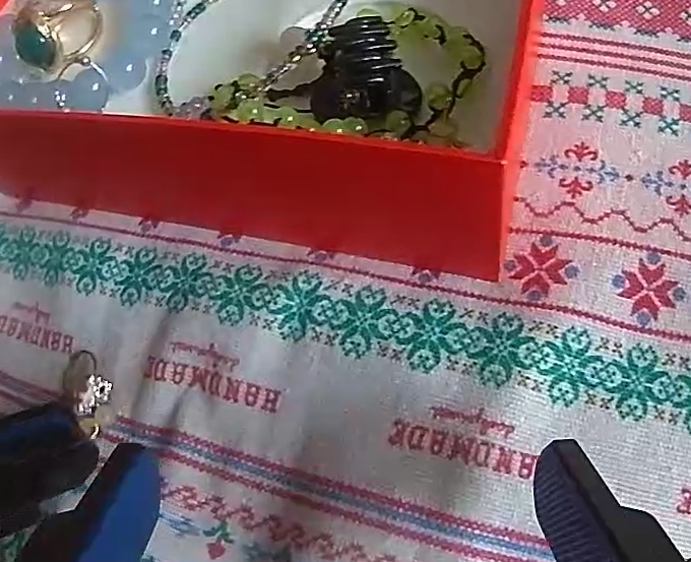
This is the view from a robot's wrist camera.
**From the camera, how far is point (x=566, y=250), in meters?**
Approximately 0.155 meters.

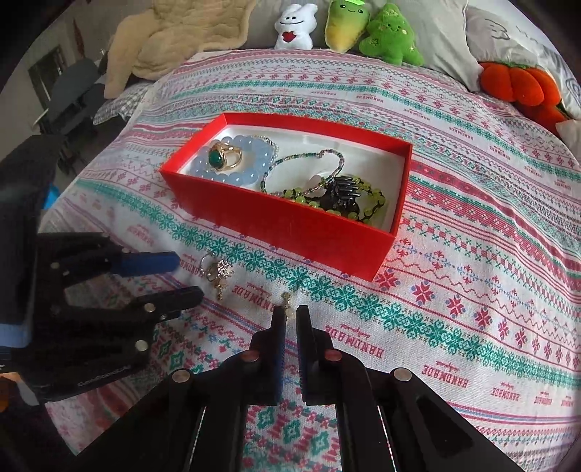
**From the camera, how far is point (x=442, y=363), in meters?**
Approximately 0.111 meters.

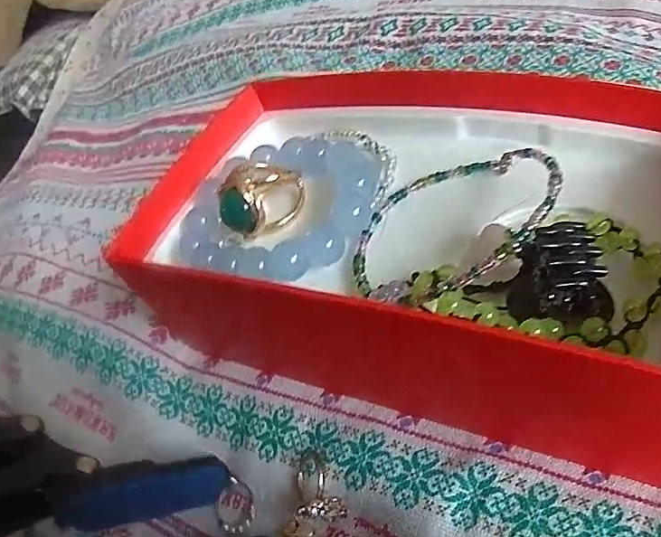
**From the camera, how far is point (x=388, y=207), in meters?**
Approximately 0.170 meters.

